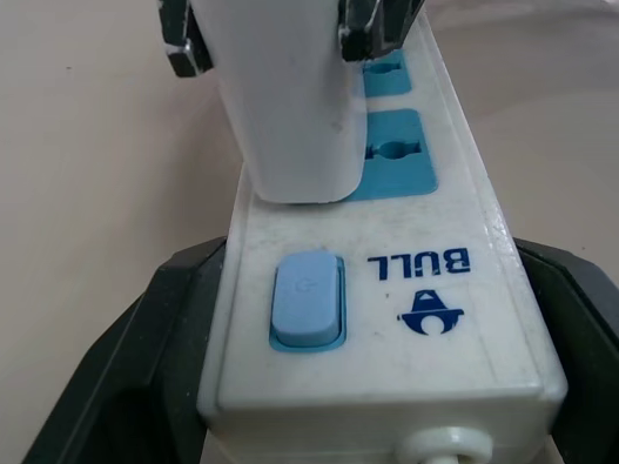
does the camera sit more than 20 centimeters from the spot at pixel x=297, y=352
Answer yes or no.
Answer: no
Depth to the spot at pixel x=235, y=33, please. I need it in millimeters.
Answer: about 63 millimeters
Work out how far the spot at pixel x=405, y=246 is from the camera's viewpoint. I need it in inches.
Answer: about 3.5 inches
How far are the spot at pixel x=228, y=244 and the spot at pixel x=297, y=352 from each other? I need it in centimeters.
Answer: about 2.9 centimeters
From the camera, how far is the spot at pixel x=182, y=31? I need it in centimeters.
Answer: about 6.6 centimeters
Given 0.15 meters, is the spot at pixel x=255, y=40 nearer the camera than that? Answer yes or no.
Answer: yes
